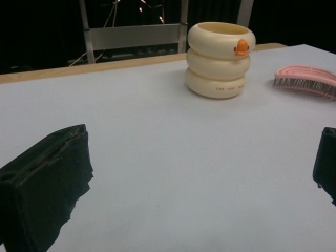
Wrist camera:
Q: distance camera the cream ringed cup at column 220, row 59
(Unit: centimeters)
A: 32.3 cm
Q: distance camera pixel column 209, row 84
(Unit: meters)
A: 0.347 m
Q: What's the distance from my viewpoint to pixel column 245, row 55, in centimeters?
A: 31.7 cm
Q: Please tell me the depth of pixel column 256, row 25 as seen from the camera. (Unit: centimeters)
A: 141.2 cm
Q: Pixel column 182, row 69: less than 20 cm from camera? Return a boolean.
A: false
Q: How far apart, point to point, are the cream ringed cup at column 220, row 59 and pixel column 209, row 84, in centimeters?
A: 4.2 cm
